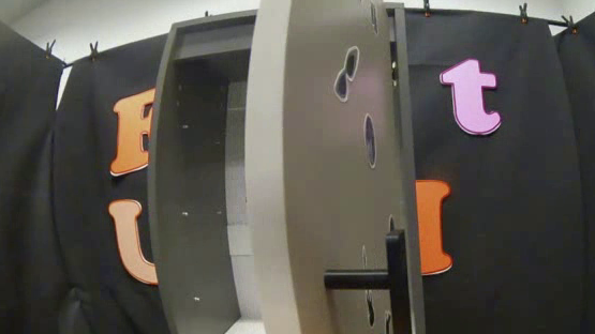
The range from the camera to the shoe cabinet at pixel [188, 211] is 571 mm.
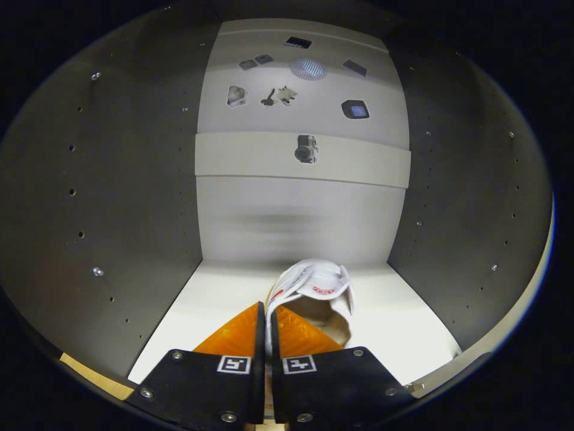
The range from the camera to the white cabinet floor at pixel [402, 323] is 169 mm.
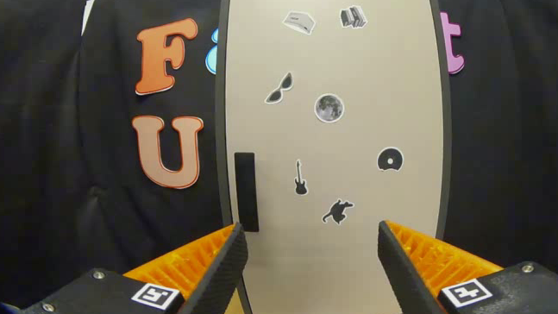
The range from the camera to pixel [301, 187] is 431 mm.
